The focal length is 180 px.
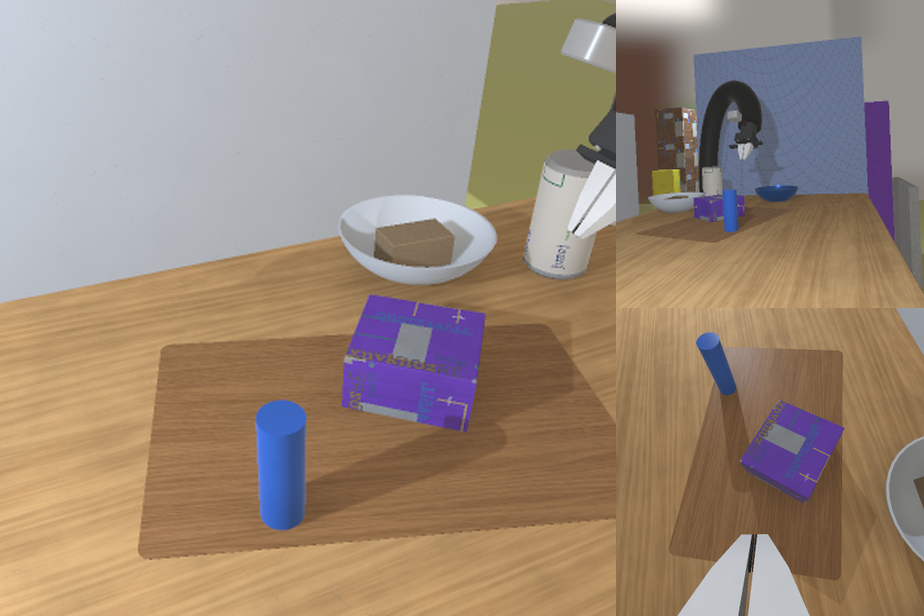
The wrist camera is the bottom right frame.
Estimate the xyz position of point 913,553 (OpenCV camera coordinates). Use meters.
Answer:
(0.177, 0.112, 0.221)

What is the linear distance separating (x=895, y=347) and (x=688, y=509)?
1.434 feet

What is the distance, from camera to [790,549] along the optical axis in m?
0.23

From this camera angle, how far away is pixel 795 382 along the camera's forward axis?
314 millimetres

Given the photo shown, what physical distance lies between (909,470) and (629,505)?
0.40 m

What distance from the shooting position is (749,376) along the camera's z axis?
32.6 centimetres

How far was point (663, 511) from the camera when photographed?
263mm

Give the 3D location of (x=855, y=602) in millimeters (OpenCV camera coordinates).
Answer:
(100, 162, 211)

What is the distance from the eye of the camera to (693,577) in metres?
0.23

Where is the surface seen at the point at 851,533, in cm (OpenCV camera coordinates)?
(10.5, 9.2, 23.3)

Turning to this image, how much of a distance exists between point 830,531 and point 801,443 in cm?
12.0

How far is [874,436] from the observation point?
27.2 cm

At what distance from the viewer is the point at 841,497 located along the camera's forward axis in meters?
0.25

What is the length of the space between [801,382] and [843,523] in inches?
9.22

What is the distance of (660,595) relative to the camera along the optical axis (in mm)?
230

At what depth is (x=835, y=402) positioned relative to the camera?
11.63 inches

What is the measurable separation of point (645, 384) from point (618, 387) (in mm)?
51
